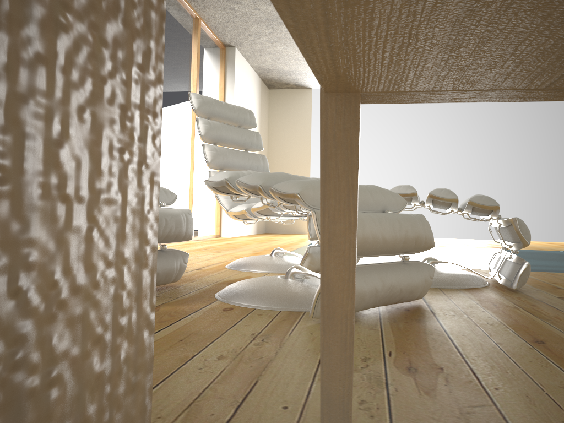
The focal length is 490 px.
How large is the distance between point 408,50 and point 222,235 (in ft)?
19.6

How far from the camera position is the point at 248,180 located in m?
1.51

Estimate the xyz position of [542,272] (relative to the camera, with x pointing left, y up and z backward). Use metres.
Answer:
(-1.48, -0.43, -2.79)

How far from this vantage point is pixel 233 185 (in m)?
1.58

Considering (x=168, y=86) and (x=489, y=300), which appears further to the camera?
(x=168, y=86)

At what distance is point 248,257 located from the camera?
8.72 ft

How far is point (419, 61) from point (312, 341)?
0.88m

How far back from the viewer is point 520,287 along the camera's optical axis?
6.36 ft

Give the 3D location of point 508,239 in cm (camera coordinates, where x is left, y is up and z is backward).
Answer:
(-97, -18, -208)

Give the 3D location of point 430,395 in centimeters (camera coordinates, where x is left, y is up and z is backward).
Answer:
(-24, -32, -78)

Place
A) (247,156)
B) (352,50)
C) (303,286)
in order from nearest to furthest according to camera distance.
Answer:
(352,50) < (303,286) < (247,156)

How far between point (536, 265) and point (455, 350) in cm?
251

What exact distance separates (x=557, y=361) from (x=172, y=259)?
1.26m

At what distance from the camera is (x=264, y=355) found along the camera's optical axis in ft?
3.22

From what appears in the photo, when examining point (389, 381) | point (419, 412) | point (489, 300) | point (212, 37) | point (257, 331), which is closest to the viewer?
point (419, 412)

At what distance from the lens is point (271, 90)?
834 centimetres

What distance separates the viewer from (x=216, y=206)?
6101mm

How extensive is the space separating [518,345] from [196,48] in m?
4.84

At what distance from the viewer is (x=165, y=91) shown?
4.54 meters

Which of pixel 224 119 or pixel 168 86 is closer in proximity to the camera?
pixel 224 119

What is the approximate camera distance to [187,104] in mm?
5084

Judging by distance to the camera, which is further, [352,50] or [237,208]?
[237,208]

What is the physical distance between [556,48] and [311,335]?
0.96 meters
